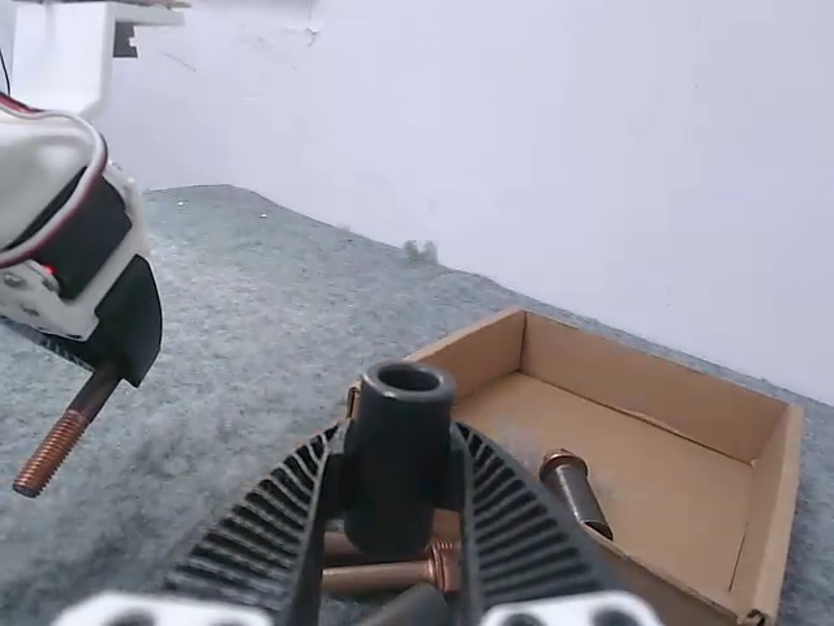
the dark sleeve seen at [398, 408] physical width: 2 cm
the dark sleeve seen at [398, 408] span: 4 cm
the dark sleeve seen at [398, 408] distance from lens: 11 cm
